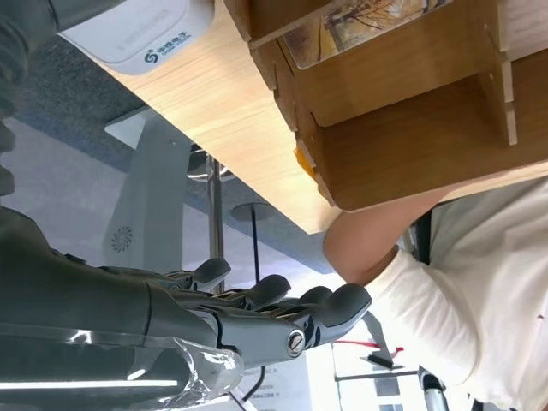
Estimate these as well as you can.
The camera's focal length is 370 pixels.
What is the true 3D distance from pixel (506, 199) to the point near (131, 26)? 735 millimeters or so.
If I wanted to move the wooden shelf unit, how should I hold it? Grip its outer panels with both hands.
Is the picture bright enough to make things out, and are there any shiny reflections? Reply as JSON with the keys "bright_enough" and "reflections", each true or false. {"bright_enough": true, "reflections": true}
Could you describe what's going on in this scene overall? A dark robotic hand with jointed fingers reaches in from the left, near a light wooden table holding a brown wooden organizer with compartments. A person in a white top is on the right, with a bare arm partly hidden behind the organizer. The view is tilted, and a metal pole and a grey floor can be seen beyond the table.
